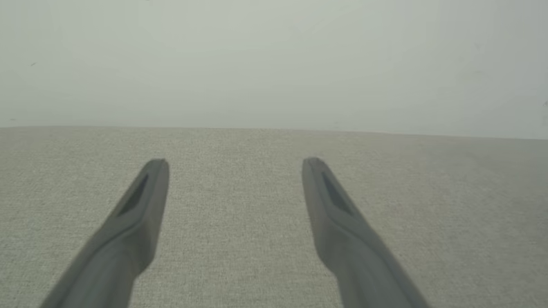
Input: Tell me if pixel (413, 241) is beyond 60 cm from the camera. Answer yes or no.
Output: no
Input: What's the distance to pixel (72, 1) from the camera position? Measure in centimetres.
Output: 53.2 cm from the camera.
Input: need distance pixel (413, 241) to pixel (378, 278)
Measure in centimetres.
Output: ~27.1 cm
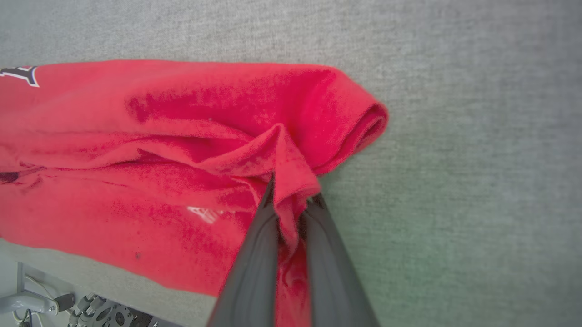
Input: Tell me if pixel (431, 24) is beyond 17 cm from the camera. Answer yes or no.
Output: no
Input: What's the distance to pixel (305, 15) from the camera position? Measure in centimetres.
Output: 10.0 cm from the camera.
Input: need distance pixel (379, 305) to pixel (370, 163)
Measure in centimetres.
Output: ~6.4 cm
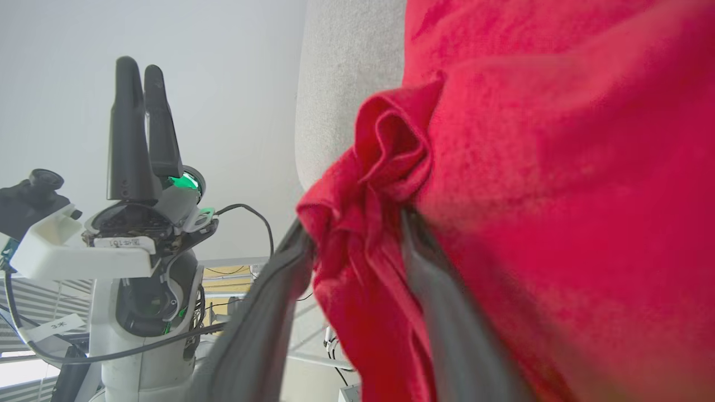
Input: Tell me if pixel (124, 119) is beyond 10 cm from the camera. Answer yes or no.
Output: yes
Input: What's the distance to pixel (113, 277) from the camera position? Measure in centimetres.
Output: 15.4 cm from the camera.
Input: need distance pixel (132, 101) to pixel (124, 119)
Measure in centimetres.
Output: ~1.2 cm
